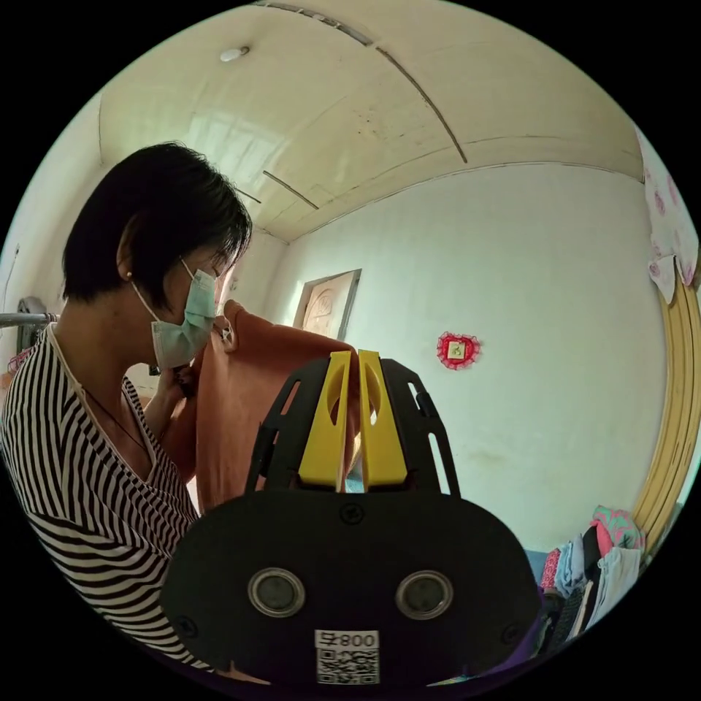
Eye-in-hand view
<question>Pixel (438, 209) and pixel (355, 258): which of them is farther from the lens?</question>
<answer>Pixel (355, 258)</answer>
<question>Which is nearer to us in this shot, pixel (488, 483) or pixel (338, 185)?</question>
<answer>Pixel (488, 483)</answer>
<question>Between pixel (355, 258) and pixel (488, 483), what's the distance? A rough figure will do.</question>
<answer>Approx. 2.3 m</answer>
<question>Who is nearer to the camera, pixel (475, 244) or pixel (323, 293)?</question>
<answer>Pixel (475, 244)</answer>
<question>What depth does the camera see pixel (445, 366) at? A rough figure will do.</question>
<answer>Approx. 1.3 m</answer>
